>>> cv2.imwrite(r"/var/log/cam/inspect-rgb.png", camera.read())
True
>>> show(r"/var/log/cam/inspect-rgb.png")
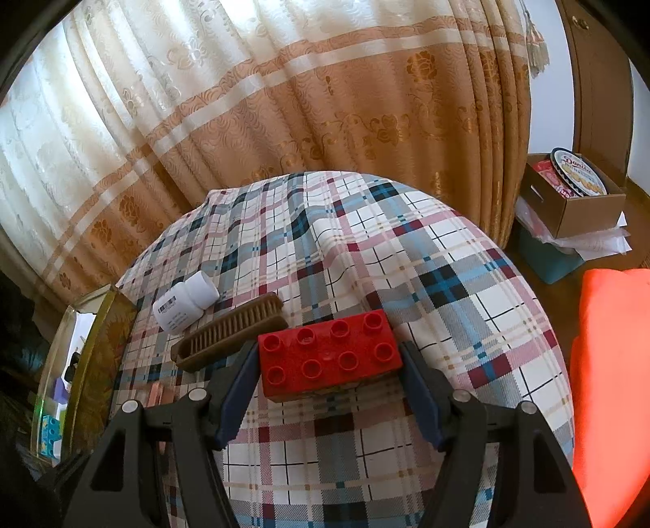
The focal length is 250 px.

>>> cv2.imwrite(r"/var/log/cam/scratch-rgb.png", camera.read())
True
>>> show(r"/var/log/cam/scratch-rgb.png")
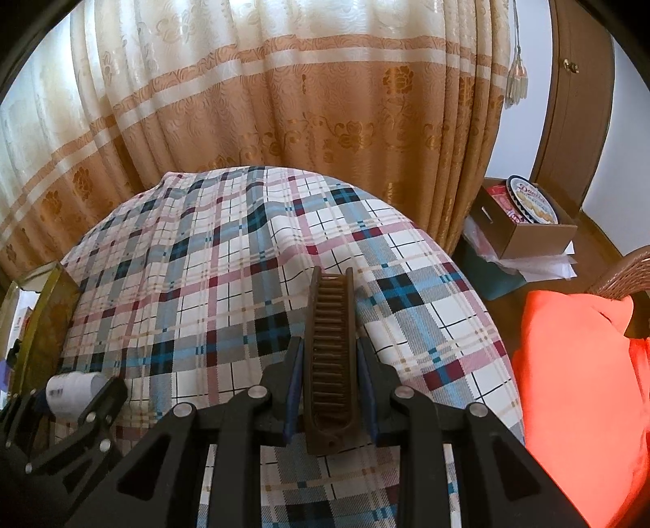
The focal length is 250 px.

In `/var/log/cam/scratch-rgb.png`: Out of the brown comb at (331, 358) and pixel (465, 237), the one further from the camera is pixel (465, 237).
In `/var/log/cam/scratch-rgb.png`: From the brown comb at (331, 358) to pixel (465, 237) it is 30.4 inches.
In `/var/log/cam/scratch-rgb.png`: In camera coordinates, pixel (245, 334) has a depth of 5.6 inches.
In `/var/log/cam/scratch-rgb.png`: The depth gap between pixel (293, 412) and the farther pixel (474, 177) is 19.0 inches.
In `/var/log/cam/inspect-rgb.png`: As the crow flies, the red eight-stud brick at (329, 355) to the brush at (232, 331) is 3.3 inches.
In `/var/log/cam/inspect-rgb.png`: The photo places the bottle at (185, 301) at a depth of 6.9 inches.
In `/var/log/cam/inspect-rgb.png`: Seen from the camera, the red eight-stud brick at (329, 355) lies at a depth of 4.1 inches.
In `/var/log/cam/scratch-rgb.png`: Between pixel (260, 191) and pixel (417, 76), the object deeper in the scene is pixel (417, 76).
